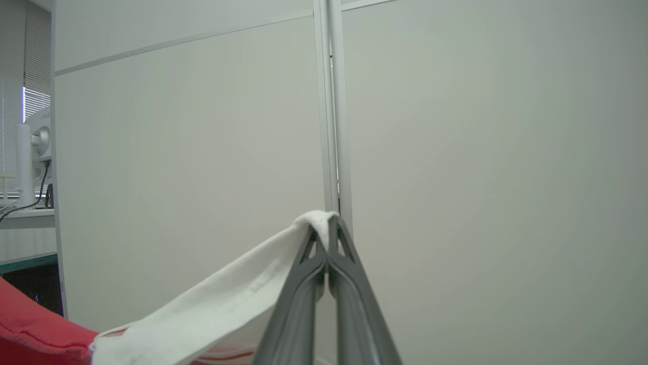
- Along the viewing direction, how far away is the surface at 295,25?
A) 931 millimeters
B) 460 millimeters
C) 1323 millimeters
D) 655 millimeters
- D) 655 millimeters
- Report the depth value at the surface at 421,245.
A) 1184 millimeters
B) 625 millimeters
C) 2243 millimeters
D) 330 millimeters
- B) 625 millimeters
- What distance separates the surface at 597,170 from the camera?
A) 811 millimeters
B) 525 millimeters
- B) 525 millimeters
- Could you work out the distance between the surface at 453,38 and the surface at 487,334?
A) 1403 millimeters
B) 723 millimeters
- B) 723 millimeters
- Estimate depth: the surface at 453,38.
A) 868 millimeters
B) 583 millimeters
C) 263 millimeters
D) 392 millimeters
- B) 583 millimeters
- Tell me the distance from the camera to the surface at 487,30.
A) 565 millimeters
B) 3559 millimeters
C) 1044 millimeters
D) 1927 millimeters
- A) 565 millimeters
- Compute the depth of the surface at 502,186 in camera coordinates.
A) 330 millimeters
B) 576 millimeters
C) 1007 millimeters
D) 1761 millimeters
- B) 576 millimeters
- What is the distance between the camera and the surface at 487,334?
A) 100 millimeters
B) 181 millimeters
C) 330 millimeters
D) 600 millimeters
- D) 600 millimeters
